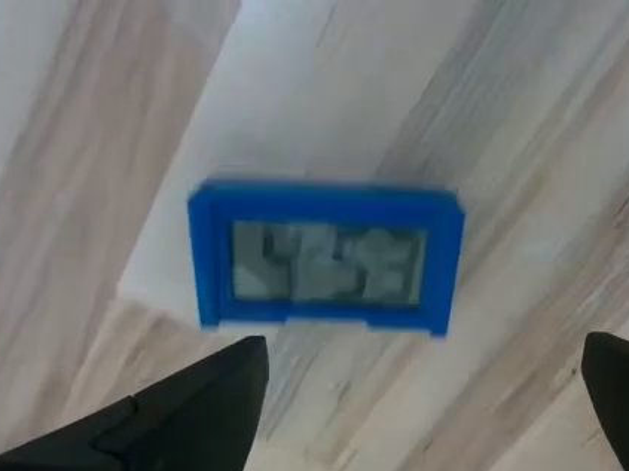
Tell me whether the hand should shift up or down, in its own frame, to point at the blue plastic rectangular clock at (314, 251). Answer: Up
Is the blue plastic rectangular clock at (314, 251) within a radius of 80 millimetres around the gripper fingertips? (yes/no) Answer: Yes
